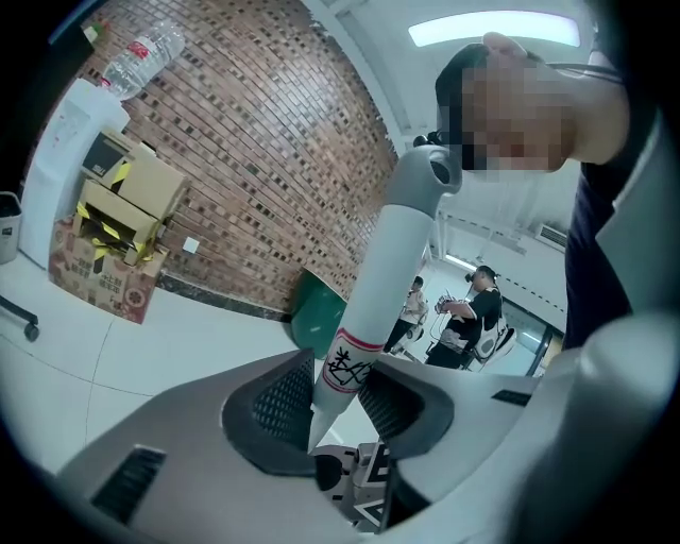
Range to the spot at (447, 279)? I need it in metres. 3.879 m
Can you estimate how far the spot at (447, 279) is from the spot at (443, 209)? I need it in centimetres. 215.9 cm
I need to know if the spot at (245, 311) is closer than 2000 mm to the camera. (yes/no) Yes
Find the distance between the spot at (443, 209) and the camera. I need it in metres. 2.639 m
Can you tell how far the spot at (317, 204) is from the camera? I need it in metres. 1.407 m
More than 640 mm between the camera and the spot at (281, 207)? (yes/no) Yes
